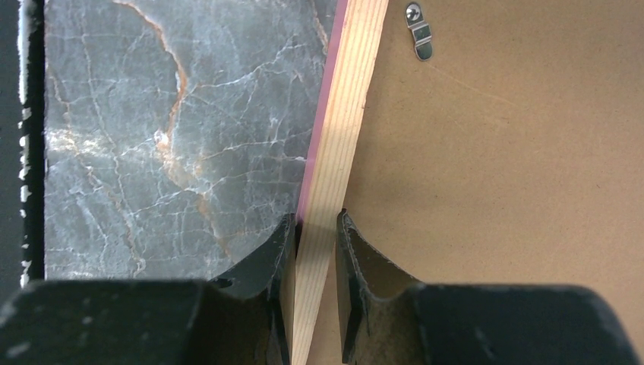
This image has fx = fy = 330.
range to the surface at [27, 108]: 12 cm
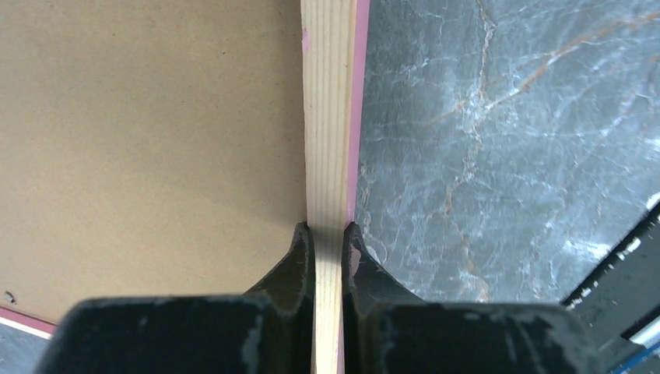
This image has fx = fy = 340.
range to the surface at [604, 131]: 15 cm
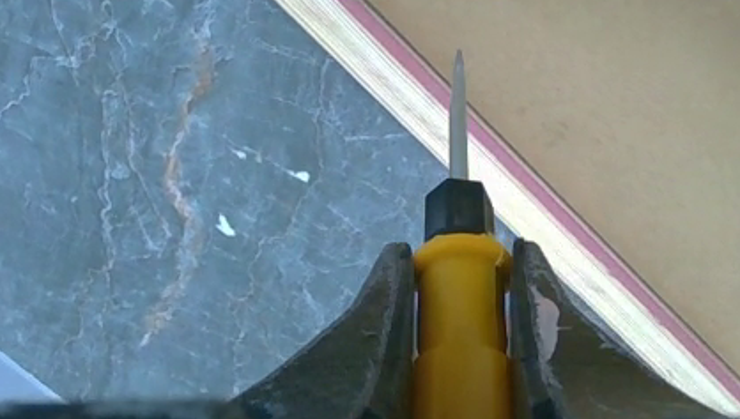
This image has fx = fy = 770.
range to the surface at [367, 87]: 24 cm
